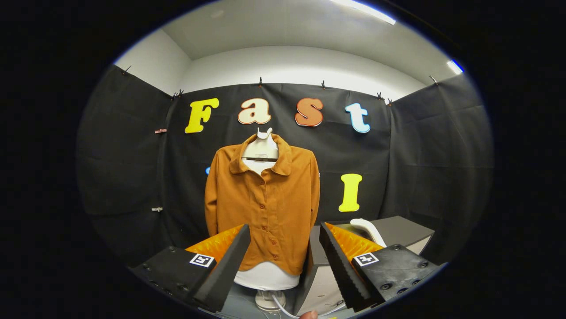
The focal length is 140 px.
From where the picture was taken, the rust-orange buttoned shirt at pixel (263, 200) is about 48 centimetres away.
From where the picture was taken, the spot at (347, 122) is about 94 centimetres away.
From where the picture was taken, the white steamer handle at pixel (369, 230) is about 42 centimetres away.
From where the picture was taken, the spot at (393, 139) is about 94 centimetres away.
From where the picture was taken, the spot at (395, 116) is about 94 centimetres away.
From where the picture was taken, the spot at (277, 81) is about 97 centimetres away.
